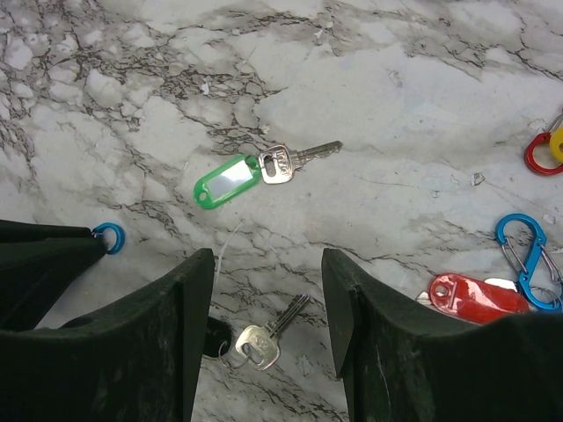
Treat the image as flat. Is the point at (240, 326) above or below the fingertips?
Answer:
below
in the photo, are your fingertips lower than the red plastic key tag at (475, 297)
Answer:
no
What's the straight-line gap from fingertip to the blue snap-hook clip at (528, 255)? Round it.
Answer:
around 14 centimetres
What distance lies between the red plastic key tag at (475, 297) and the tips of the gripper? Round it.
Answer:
around 12 centimetres
